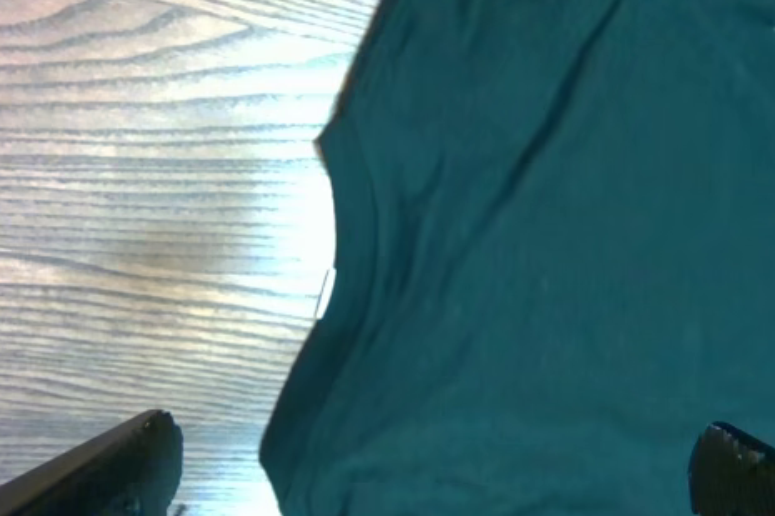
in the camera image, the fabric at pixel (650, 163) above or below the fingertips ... above
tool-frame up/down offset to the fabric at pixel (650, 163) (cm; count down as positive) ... 2.4
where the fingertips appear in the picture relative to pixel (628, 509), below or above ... above
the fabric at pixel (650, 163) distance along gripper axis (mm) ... 247
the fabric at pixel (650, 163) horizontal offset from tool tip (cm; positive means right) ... 12.7
